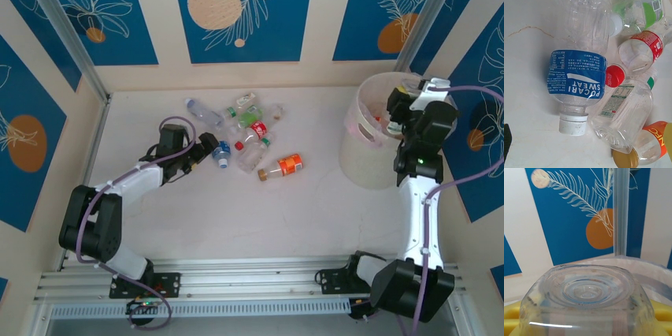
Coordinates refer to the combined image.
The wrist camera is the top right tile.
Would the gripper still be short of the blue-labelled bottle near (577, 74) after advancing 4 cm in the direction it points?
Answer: yes
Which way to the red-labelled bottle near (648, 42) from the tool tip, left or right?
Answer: right
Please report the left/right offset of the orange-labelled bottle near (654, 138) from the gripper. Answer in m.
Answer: right: 0.125 m
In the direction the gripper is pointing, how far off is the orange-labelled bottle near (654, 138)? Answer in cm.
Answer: approx. 13.0 cm
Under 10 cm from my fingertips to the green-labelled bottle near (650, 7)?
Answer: no
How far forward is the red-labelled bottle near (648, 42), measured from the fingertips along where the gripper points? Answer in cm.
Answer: approx. 17.5 cm
